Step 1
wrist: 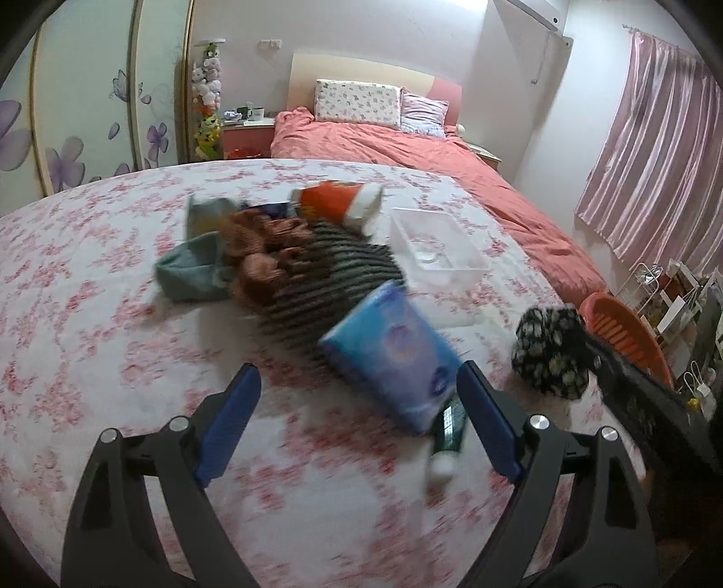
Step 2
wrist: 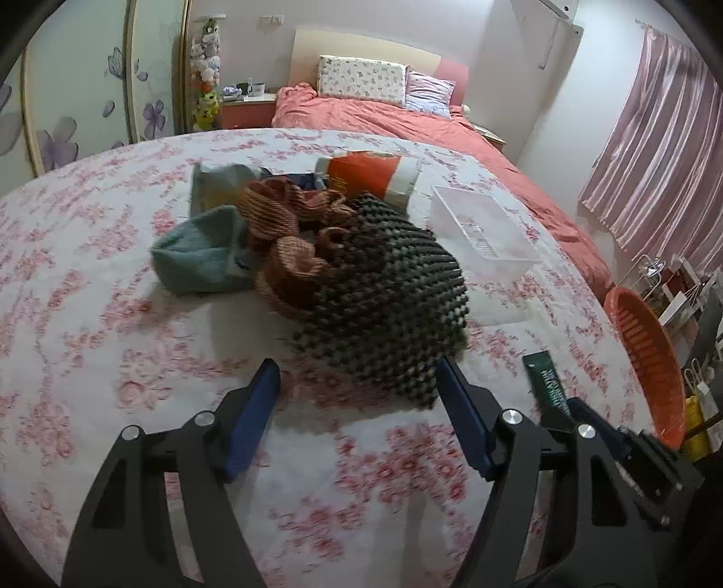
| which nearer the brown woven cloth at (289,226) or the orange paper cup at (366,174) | The brown woven cloth |
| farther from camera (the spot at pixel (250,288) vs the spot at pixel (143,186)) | The spot at pixel (143,186) |
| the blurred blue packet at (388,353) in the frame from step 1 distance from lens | 136 millimetres |
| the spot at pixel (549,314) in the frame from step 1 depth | 157 millimetres |
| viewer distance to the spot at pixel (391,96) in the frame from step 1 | 1734 millimetres |
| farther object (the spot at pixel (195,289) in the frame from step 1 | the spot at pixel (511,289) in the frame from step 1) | The spot at pixel (511,289) in the frame from step 1 |
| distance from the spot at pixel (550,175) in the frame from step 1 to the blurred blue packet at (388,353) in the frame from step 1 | 3145 millimetres |
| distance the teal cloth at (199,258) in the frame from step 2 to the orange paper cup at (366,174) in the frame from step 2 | 134 millimetres |
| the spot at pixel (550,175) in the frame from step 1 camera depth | 2211 millimetres |
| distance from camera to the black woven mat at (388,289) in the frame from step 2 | 128 millimetres |
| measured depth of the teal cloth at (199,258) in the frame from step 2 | 133 millimetres |
